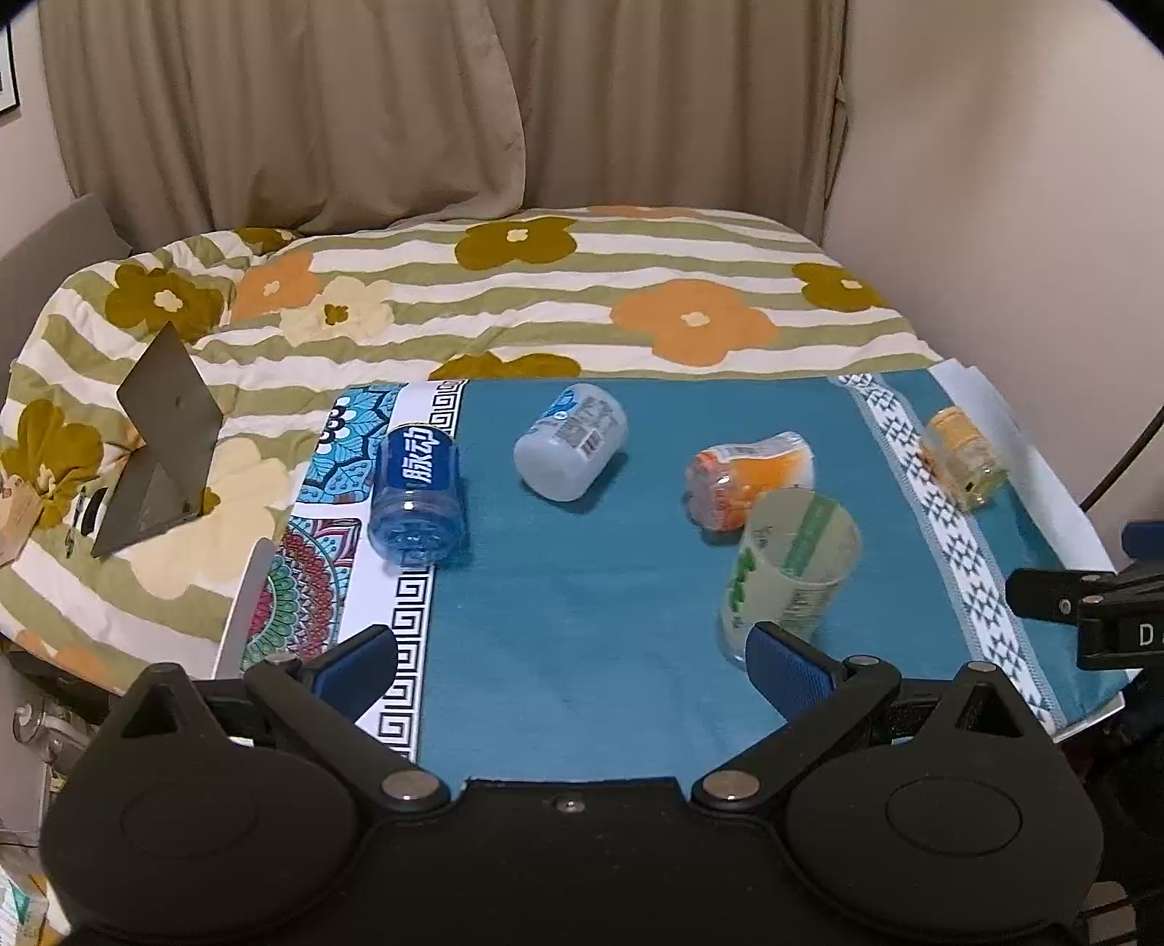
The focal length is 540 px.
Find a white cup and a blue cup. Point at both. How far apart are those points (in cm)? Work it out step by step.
White cup: at (572, 452), depth ≈ 37.5 cm
Blue cup: at (419, 495), depth ≈ 33.8 cm
Difference across the image ≈ 10.2 cm
Depth difference = 37.5 − 33.8 = 3.7 cm
Straight-line distance = √(difference across the image² + depth difference²) = √(10.2² + 3.7²) = 10.9 cm
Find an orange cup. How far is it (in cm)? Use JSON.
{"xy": [750, 474], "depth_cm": 35.2}
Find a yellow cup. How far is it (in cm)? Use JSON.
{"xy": [965, 459], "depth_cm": 37.7}
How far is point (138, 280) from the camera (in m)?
0.870
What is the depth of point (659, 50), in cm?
99.9
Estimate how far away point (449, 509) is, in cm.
34.8
